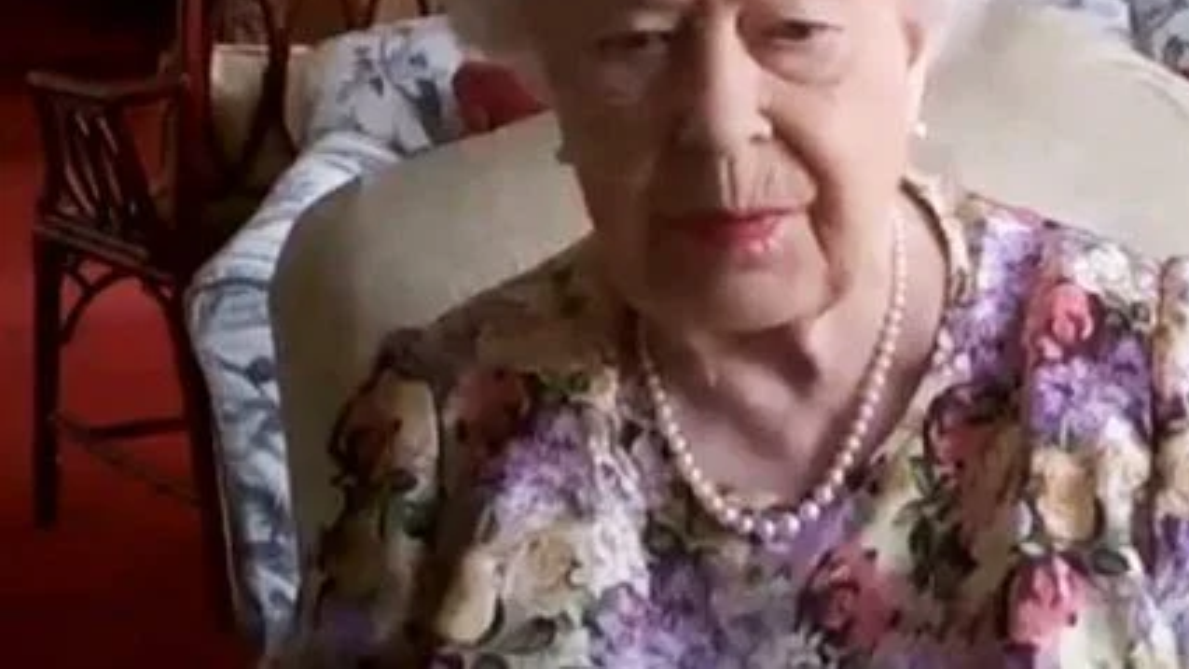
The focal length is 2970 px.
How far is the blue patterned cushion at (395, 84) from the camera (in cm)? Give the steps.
Edge pixels: (305, 124), (460, 124)
True size ≈ 15.3 cm
Size in pixels = 460 - 305 = 155 px
Distance = focal length · true size / size in pixels = 2970 · 15.3 / 155 = 293.2 cm
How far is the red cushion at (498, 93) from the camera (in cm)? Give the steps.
Edge pixels: (465, 132), (544, 104)
True size ≈ 7.5 cm
Size in pixels = √((544 - 465)² + (132 - 104)²) = 84 px
Distance = focal length · true size / size in pixels = 2970 · 7.5 / 84 = 265.2 cm
